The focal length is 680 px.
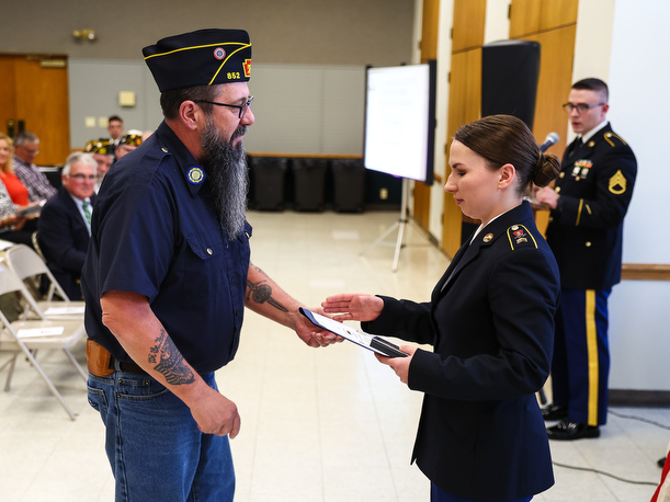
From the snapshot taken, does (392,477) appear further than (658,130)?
No

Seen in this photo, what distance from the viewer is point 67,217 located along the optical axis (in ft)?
14.3

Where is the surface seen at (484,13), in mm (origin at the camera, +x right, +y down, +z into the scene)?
(1405, -2241, 6515)

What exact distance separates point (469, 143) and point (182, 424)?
100cm

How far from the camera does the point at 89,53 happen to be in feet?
37.8

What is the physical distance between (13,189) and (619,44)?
533cm

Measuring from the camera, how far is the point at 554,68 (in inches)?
179

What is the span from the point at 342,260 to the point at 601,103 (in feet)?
14.9

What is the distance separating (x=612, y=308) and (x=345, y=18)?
9.17m

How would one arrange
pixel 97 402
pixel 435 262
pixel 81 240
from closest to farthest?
pixel 97 402 < pixel 81 240 < pixel 435 262

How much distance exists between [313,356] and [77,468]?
1903 millimetres

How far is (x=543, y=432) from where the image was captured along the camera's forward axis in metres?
1.72

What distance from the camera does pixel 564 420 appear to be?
357cm

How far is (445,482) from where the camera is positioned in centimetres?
167

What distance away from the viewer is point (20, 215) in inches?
228

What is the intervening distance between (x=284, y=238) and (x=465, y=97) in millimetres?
3095

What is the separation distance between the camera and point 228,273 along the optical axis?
67.8 inches

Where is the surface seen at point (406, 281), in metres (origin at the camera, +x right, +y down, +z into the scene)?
(0.70, 0.30, 6.73)

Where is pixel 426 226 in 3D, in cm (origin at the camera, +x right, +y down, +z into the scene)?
(124, -34, 943)

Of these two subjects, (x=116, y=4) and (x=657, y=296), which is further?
(x=116, y=4)

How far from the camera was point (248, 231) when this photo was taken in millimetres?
1900

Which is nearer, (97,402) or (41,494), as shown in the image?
(97,402)

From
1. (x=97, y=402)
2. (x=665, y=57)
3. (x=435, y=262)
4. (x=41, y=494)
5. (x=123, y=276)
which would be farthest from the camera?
(x=435, y=262)
